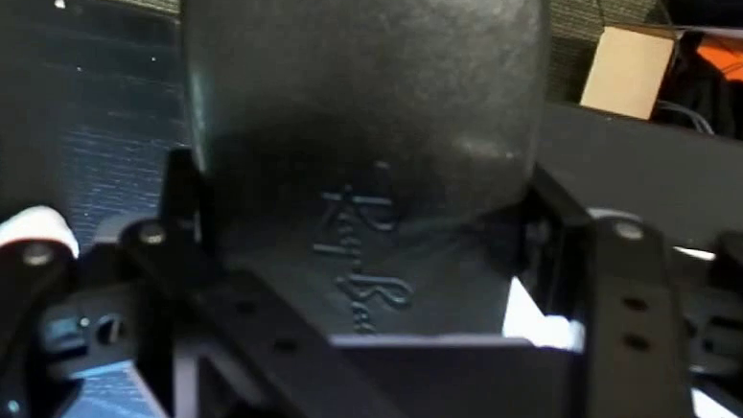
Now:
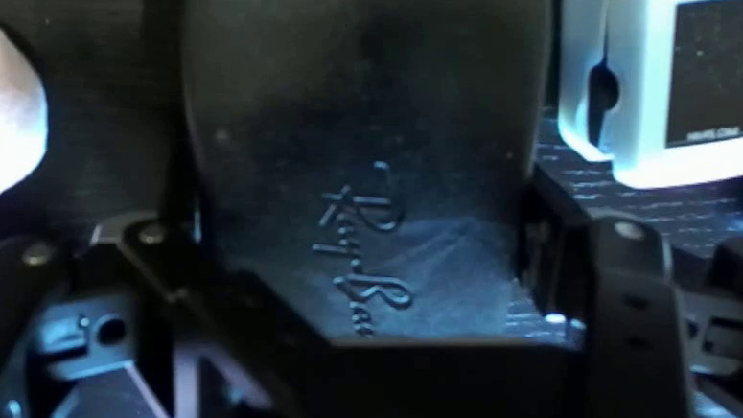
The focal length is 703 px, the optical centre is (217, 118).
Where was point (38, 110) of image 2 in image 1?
hidden
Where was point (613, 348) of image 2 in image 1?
on the gripper
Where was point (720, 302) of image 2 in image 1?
on the gripper
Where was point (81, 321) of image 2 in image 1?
moved
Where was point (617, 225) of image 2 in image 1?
on the gripper
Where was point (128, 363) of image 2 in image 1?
on the gripper
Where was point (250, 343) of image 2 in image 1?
on the gripper
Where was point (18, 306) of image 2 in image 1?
on the gripper
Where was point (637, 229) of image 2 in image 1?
on the gripper
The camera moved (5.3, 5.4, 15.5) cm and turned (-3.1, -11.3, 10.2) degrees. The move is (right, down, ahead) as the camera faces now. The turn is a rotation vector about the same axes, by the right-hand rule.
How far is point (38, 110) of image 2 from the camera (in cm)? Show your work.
In image 1: hidden, so can't triangulate
Depth by eye ≈ 16.8 cm
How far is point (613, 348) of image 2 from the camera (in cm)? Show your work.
In image 1: it moves with the camera, so can't triangulate
Depth by eye ≈ 8.6 cm
